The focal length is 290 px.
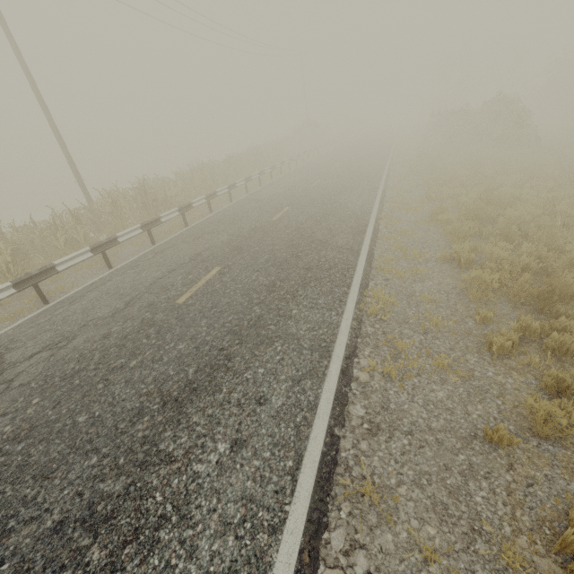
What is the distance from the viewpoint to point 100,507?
9.61ft

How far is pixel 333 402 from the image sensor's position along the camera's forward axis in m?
3.84

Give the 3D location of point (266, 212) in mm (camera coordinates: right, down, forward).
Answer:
(-851, -3160, 12109)

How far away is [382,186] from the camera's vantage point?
563 inches

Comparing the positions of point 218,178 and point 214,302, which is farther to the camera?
point 218,178

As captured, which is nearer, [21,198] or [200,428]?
[200,428]

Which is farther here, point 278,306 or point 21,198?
point 21,198

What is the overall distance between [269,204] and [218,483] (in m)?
11.7

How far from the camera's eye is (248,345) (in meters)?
4.88

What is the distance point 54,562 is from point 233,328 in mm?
3401

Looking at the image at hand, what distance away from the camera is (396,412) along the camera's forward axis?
3768 mm

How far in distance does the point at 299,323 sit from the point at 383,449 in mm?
2472

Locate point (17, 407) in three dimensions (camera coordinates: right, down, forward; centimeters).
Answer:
(-393, 176, 419)

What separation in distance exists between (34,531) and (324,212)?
35.2ft

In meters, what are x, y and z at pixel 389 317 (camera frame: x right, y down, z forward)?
(1.97, 0.58, 5.51)

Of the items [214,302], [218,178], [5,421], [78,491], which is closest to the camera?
[78,491]

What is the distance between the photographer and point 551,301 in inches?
189

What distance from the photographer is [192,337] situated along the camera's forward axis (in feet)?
17.0

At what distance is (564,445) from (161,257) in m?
9.46

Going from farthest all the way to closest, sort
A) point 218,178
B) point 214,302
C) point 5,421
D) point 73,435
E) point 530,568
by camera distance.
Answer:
point 218,178
point 214,302
point 5,421
point 73,435
point 530,568

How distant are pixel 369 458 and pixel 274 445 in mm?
1094

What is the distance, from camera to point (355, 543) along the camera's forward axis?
8.70 ft

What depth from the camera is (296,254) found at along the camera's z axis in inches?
314
